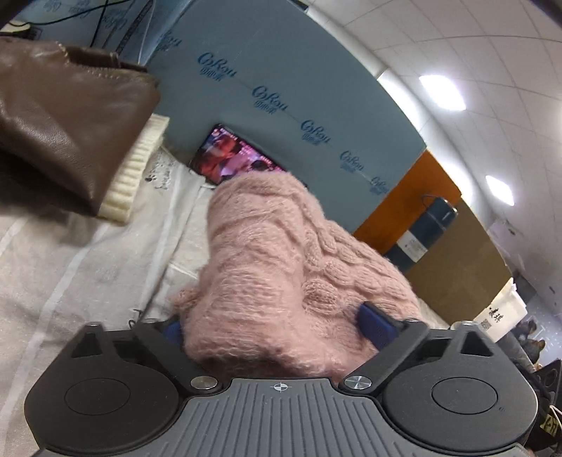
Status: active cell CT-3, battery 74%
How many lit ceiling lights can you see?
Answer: Two
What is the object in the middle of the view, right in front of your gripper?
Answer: It's a crumpled piece of pink, fuzzy cloth.
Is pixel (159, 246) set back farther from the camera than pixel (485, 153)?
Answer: Nope.
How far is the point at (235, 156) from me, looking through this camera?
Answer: Approximately 0.32 m.
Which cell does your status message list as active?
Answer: CT-3
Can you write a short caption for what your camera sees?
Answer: A crumpled pink fuzzy cloth sits just beyond the dark gripper, with various items on a pale surface behind it.
